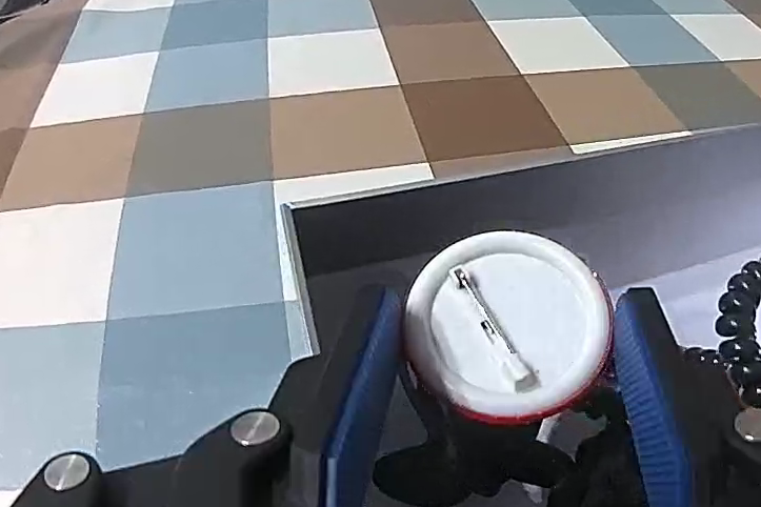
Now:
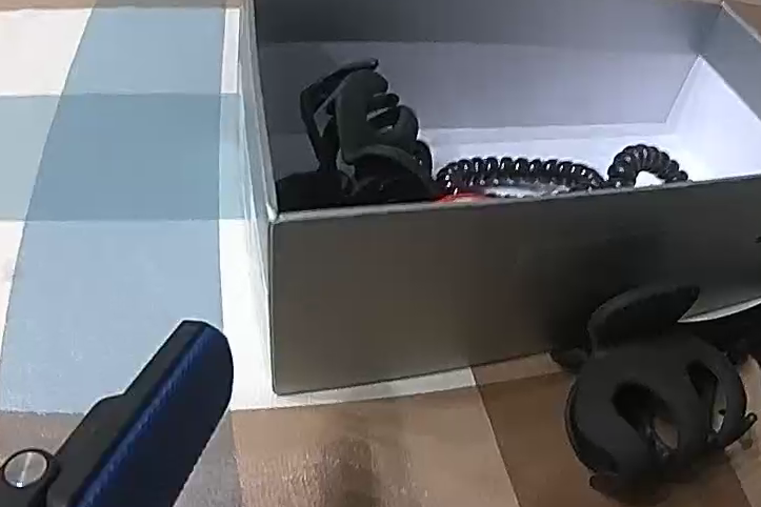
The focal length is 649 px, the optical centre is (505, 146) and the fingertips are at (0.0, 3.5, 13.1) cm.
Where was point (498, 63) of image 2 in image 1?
[594, 227]
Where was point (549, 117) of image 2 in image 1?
[652, 262]
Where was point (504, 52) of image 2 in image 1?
[601, 214]
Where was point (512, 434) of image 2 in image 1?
out of view
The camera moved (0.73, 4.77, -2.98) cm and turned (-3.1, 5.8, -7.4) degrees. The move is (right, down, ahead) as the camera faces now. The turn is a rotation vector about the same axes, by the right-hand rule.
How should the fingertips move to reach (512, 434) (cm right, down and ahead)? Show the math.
Match in image 1: out of view, so can't triangulate
Depth ≈ 15.2 cm
Right of the camera ≈ 0.2 cm
Down from the camera ≈ 7.3 cm
Offset = (right, down, depth) − fingertips = (0.2, 7.3, 15.2) − (0.0, 3.5, 13.1) = (0.2, 3.8, 2.1) cm
Between the fingers? no
